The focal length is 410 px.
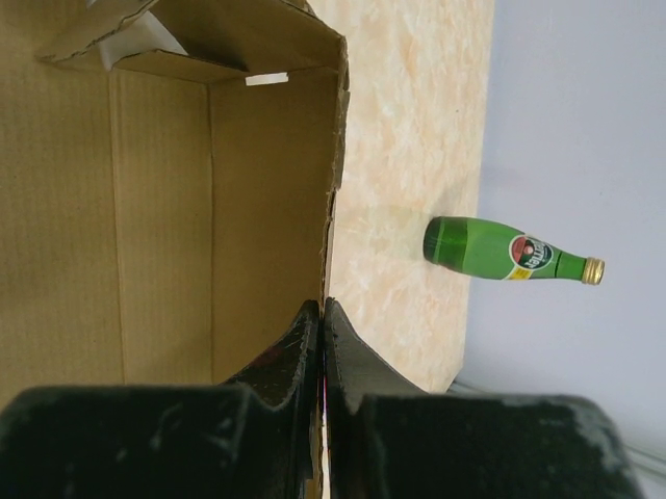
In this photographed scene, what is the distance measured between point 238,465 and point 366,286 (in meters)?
0.38

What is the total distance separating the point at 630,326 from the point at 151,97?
2.220 feet

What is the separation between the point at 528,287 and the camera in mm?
659

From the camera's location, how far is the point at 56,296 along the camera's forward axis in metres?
0.17

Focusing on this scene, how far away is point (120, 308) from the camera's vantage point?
192mm

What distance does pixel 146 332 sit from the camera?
0.20 m

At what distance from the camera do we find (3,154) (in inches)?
5.80

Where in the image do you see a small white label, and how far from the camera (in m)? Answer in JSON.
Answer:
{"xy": [266, 78], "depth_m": 0.182}

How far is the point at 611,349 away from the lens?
2.010 feet

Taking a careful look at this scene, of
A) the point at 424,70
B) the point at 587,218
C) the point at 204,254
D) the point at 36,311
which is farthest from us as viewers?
the point at 587,218

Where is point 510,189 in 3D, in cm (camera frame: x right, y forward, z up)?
(27.3, 62.4, 9.7)

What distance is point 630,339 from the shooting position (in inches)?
23.28

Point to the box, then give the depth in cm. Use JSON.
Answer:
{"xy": [156, 208], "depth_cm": 19.7}

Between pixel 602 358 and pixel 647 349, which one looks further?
pixel 602 358

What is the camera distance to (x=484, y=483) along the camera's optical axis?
0.097ft

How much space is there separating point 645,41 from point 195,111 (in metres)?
0.54

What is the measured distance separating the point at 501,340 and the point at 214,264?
0.64 metres

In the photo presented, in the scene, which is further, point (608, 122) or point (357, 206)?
point (608, 122)

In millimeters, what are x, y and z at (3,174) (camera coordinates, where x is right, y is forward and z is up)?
(-121, 148, 29)
